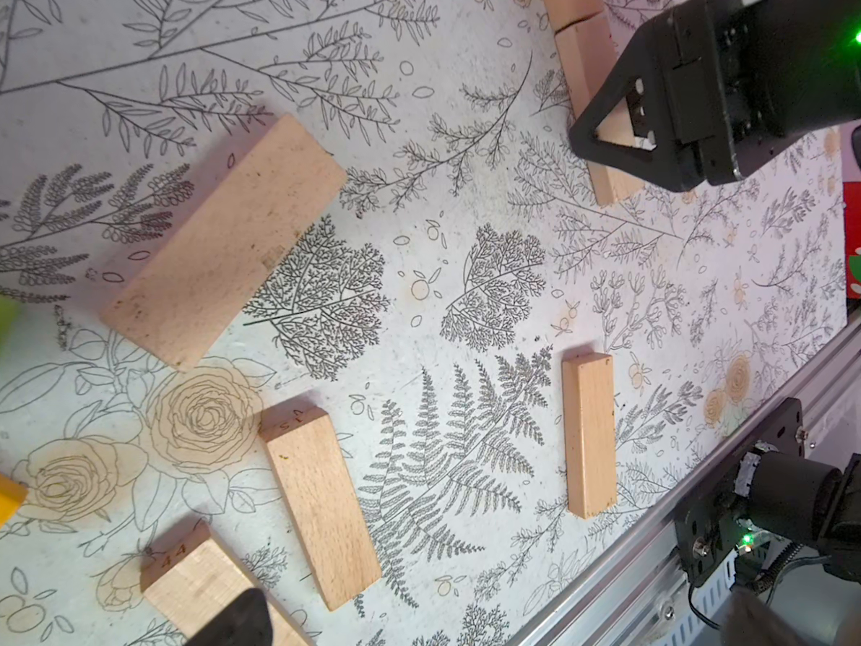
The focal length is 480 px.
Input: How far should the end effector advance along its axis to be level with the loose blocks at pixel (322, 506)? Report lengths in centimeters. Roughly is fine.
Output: Along where the gripper points, the separation between its tips and the loose blocks at pixel (322, 506) is 8 cm.
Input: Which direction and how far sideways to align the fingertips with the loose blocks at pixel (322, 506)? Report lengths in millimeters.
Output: The lateral move that lines the hand up with the loose blocks at pixel (322, 506) is 71 mm left.
